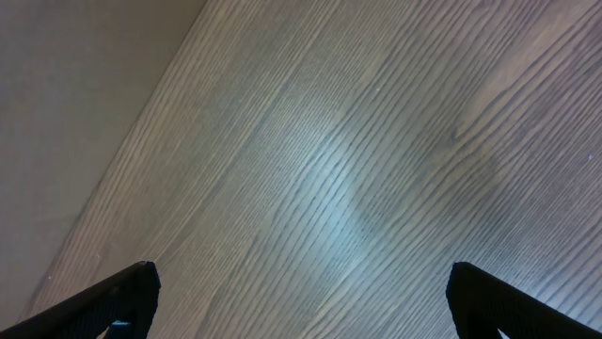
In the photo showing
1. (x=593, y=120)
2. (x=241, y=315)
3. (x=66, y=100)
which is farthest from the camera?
(x=241, y=315)

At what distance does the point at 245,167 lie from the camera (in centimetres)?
41.1

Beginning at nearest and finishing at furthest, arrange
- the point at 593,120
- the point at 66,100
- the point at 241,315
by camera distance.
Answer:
the point at 593,120, the point at 66,100, the point at 241,315

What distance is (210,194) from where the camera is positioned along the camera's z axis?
42.4cm

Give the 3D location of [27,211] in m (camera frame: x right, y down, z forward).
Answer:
(-0.356, 0.057, 0.398)

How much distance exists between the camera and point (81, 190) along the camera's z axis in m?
0.454

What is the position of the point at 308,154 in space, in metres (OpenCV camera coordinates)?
(0.012, -0.017, 0.389)

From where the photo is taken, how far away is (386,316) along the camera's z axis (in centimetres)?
36.5

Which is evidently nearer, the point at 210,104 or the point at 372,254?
the point at 372,254

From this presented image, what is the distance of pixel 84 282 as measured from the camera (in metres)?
0.480

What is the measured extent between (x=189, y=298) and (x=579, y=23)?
573mm

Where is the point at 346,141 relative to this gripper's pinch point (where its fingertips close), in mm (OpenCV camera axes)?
(60, -68, 282)

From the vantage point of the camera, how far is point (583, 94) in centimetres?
31.5

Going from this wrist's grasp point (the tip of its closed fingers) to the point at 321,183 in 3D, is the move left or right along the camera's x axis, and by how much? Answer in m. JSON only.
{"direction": "right", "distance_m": 0.029}

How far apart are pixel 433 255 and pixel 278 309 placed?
0.205m

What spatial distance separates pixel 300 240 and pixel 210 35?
1.007 ft

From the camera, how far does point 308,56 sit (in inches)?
15.33

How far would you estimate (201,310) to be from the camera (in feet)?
1.401

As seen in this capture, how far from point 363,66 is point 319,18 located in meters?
0.086

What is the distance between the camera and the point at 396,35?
1.189ft

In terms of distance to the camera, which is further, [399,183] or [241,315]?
[241,315]

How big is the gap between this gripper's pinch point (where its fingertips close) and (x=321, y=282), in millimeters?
311

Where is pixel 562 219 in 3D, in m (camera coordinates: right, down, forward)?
(0.279, 0.054, 0.319)

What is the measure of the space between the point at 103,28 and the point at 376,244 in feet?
1.306

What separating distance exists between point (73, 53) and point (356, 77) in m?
0.318

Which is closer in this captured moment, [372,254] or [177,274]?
[372,254]

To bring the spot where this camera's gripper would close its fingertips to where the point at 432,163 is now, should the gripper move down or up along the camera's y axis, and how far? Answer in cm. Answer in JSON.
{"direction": "up", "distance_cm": 4.1}
